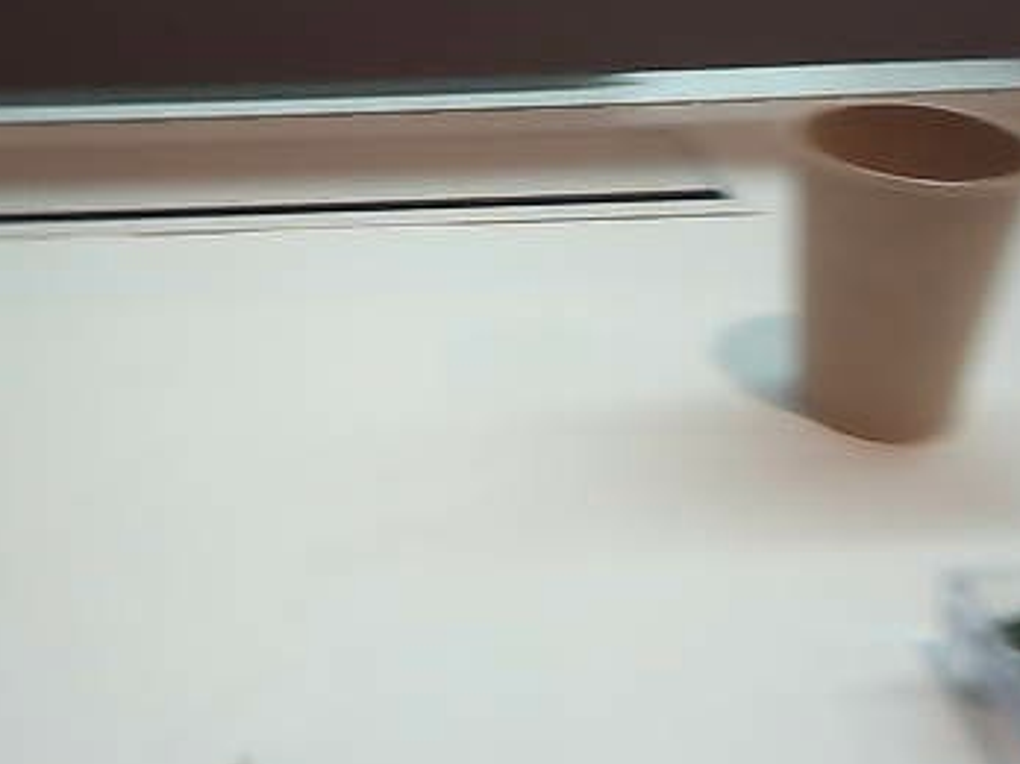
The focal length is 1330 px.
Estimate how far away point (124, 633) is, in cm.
34.7
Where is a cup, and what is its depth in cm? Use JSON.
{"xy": [912, 186], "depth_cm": 37.2}
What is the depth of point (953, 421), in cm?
42.9
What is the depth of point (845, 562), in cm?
37.1
